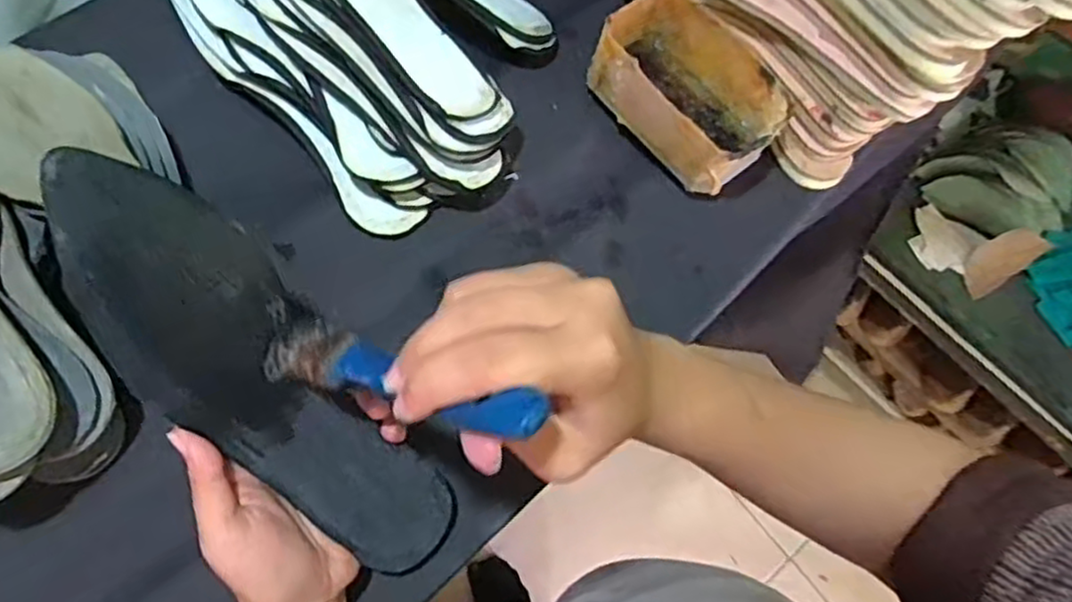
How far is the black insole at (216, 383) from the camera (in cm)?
33.2
